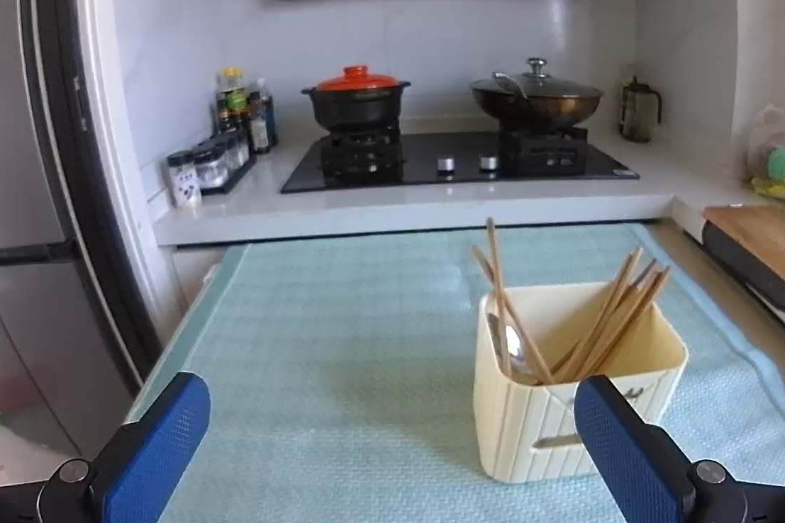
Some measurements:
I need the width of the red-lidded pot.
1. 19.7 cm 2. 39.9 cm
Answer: 1. 19.7 cm
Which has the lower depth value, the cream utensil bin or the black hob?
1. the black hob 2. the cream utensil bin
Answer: 2. the cream utensil bin
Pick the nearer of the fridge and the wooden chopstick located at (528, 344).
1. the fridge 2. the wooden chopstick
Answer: 2. the wooden chopstick
